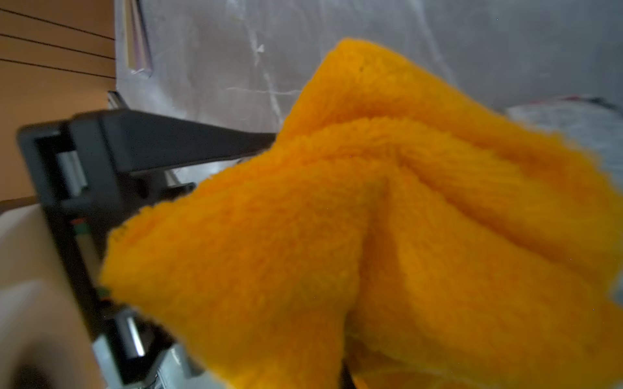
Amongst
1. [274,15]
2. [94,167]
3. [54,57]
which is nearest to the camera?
[94,167]

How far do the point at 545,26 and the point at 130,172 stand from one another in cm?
16.7

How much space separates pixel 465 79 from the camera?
9.9 centimetres

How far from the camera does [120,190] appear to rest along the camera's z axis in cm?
8.1

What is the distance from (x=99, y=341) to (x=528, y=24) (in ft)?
0.665

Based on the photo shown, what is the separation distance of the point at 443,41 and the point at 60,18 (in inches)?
23.97

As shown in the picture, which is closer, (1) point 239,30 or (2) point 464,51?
(2) point 464,51

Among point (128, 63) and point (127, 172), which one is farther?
point (128, 63)

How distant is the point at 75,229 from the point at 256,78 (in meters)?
0.151

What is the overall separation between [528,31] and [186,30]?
29.1cm

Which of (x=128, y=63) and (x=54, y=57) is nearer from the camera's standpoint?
(x=128, y=63)

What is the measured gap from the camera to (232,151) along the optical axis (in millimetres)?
86

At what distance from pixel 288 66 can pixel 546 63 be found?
0.447 feet

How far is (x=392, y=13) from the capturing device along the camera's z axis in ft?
0.372

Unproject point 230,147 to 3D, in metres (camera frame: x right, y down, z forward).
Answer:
(-0.029, -0.016, 0.086)

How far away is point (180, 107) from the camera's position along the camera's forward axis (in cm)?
28.0

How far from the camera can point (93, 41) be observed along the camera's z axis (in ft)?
1.402

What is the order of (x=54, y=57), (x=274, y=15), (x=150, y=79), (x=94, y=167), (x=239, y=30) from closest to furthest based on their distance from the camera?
(x=94, y=167) < (x=274, y=15) < (x=239, y=30) < (x=150, y=79) < (x=54, y=57)

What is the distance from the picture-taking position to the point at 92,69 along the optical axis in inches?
17.70

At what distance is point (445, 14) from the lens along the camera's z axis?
100 mm

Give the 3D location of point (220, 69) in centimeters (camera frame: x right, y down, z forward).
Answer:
(-8.2, -11.0, 21.3)

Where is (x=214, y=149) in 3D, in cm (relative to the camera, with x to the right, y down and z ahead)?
(-3.5, -1.5, 8.5)

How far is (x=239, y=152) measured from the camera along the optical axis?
0.286 feet
